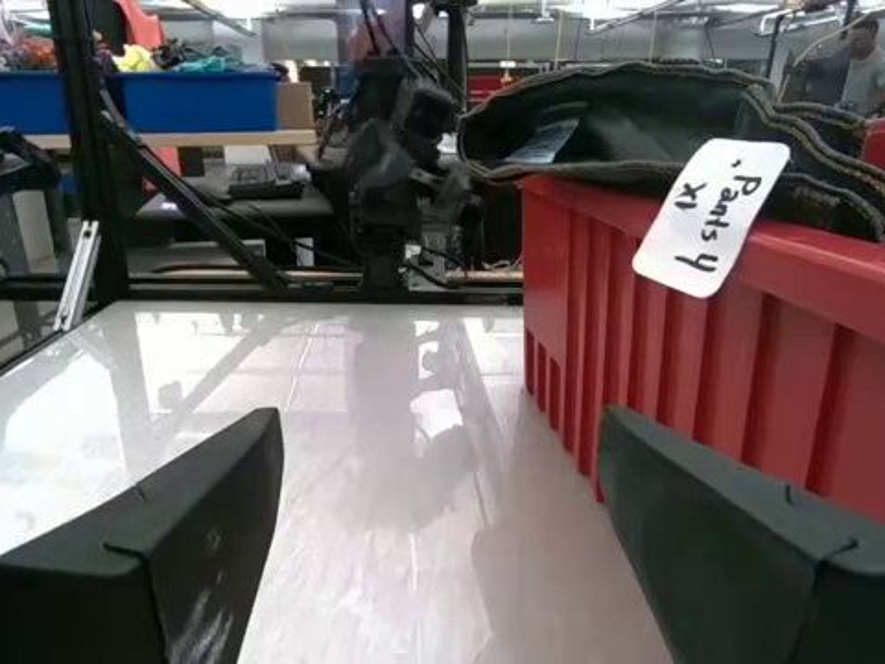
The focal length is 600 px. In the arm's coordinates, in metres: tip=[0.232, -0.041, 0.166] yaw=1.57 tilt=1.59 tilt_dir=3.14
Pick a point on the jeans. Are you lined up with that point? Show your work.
Jeans: at (649, 109)
Where the gripper would land if it went straight down: below the picture
Error right in the picture ≈ 0.115 m
Error up in the picture ≈ 0.198 m
Picture right, in the arm's axes = (cos(yaw), sin(yaw)) = (cos(1.57), sin(1.57)) = (0.001, 1.000)
Picture up, in the arm's axes = (-sin(yaw), cos(yaw)) = (-1.000, 0.001)
Move = error right · picture right + error up · picture up = 0.115 · (0.001, 1.000) + 0.198 · (-1.000, 0.001) = (-0.198, 0.115) m
Target = tip + move = (0.232, -0.041) + (-0.198, 0.115) = (0.034, 0.074) m
Length of the move = √((-0.198)² + 0.115²) = 0.229 m
Lined up (within 0.02 m)? 0.229 ≥ 0.02, so no
